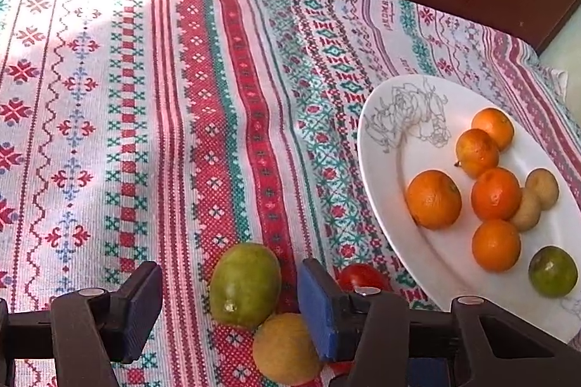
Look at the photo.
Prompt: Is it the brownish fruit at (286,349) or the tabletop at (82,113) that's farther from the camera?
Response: The tabletop.

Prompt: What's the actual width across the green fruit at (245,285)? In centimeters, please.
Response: Approximately 2.7 centimeters.

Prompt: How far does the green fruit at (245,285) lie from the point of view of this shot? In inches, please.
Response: Approximately 6.7 inches.

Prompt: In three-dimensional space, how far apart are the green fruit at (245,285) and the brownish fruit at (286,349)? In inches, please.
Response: Approximately 1.1 inches.

